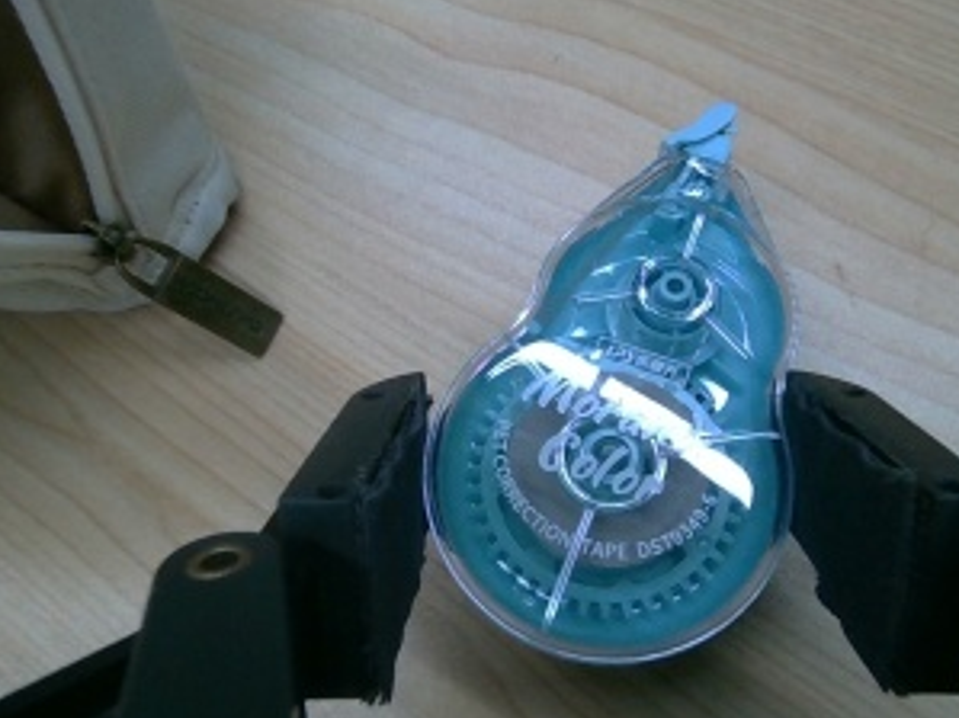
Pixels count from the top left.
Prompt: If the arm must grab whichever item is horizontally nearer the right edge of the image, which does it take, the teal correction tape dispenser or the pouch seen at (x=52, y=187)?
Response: the teal correction tape dispenser

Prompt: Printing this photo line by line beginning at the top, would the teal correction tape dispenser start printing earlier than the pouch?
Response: no

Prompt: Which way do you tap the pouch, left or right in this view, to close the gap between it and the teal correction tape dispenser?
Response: right

